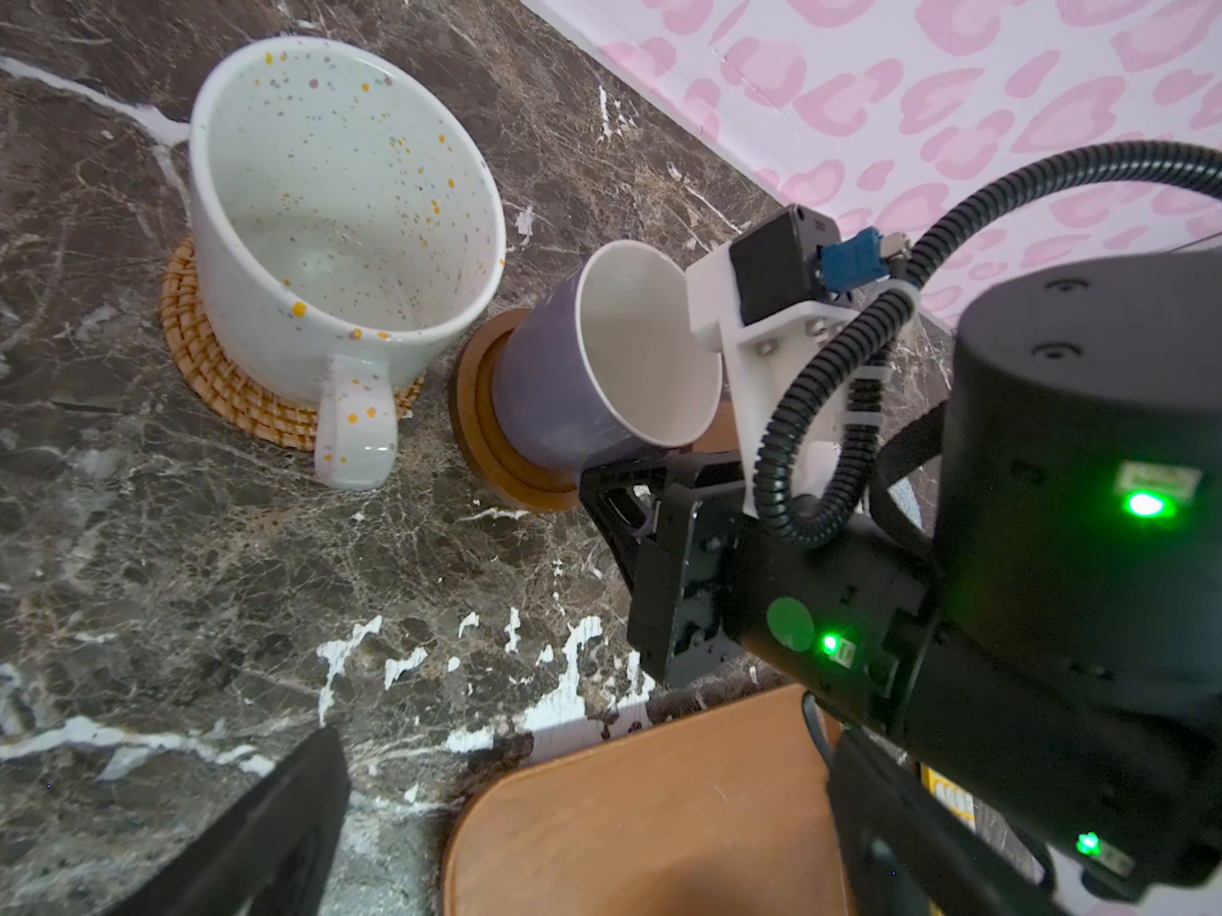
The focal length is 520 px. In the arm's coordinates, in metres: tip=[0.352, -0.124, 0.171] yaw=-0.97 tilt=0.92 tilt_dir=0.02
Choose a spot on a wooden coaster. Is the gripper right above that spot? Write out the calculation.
Wooden coaster: pixel (496, 465)
Where the gripper would land: (357, 677)
Gap right in the image: about 0.056 m
Gap up in the image: about 0.092 m
Image right, in the arm's axes = (cos(yaw), sin(yaw)) = (cos(-0.97), sin(-0.97)) = (0.565, -0.825)
Image up, in the arm's axes = (-sin(yaw), cos(yaw)) = (0.825, 0.565)
Move = gap right * image right + gap up * image up = 0.056 * (0.565, -0.825) + 0.092 * (0.825, 0.565) = (0.108, 0.006) m
Goal = tip + move = (0.352, -0.124) + (0.108, 0.006) = (0.460, -0.118) m
Distance to move = sqrt(0.108^2 + 0.006^2) = 0.108 m
Lined up (within 0.02 m)? 0.108 >= 0.02, so no
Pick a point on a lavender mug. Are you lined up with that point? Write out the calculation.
Lavender mug: pixel (551, 392)
Where the gripper would land: (357, 677)
Gap right in the image: about 0.050 m
Gap up in the image: about 0.109 m
Image right, in the arm's axes = (cos(yaw), sin(yaw)) = (cos(-0.97), sin(-0.97)) = (0.565, -0.825)
Image up, in the arm's axes = (-sin(yaw), cos(yaw)) = (0.825, 0.565)
Move = gap right * image right + gap up * image up = 0.050 * (0.565, -0.825) + 0.109 * (0.825, 0.565) = (0.118, 0.020) m
Goal = tip + move = (0.352, -0.124) + (0.118, 0.020) = (0.470, -0.104) m
Distance to move = sqrt(0.118^2 + 0.020^2) = 0.120 m
Lined up (within 0.02 m)? 0.120 >= 0.02, so no
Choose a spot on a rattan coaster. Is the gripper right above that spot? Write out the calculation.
Rattan coaster: pixel (216, 376)
Where the gripper would land: (357, 677)
Gap right in the image: about -0.065 m
Gap up in the image: about 0.110 m
Image right, in the arm's axes = (cos(yaw), sin(yaw)) = (cos(-0.97), sin(-0.97)) = (0.565, -0.825)
Image up, in the arm's axes = (-sin(yaw), cos(yaw)) = (0.825, 0.565)
Move = gap right * image right + gap up * image up = -0.065 * (0.565, -0.825) + 0.110 * (0.825, 0.565) = (0.054, 0.116) m
Goal = tip + move = (0.352, -0.124) + (0.054, 0.116) = (0.406, -0.008) m
Distance to move = sqrt(0.054^2 + 0.116^2) = 0.128 m
Lined up (within 0.02 m)? 0.128 >= 0.02, so no
